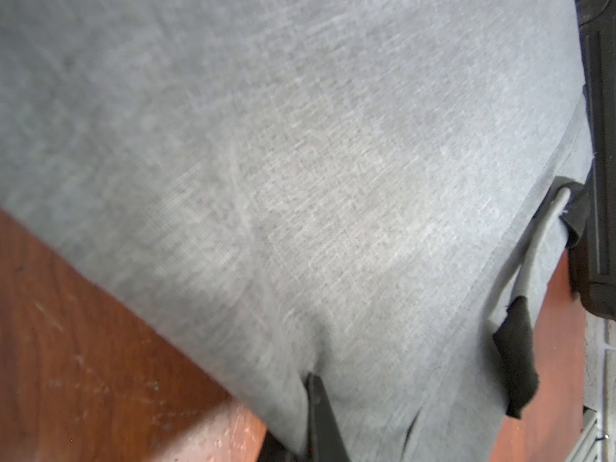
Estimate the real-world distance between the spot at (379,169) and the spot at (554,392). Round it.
17 in

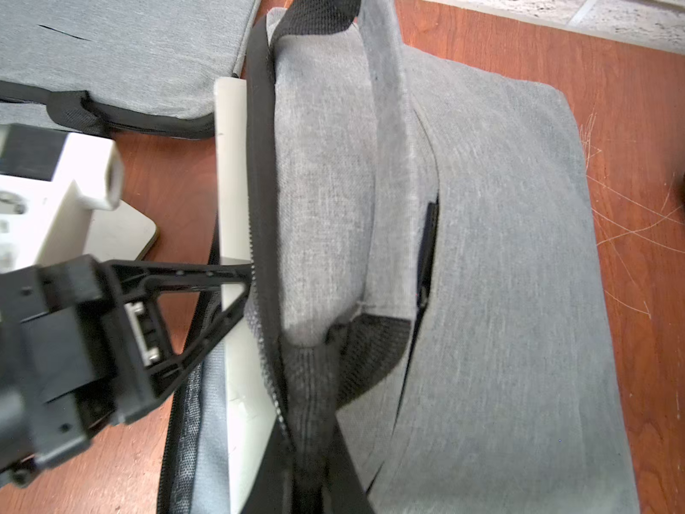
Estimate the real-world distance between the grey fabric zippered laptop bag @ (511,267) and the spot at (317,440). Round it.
5 in

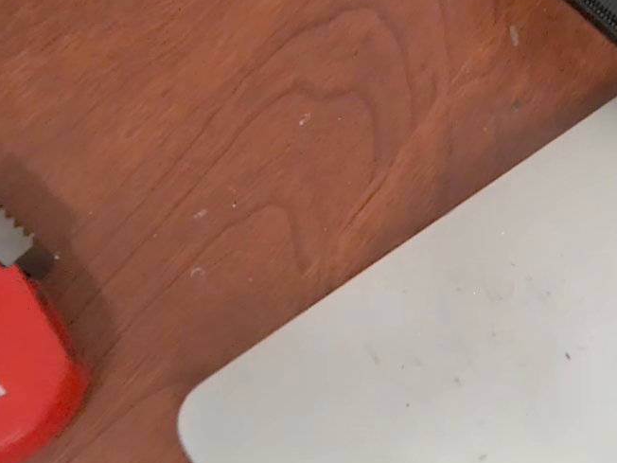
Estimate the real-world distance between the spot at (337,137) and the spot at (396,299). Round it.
2 in

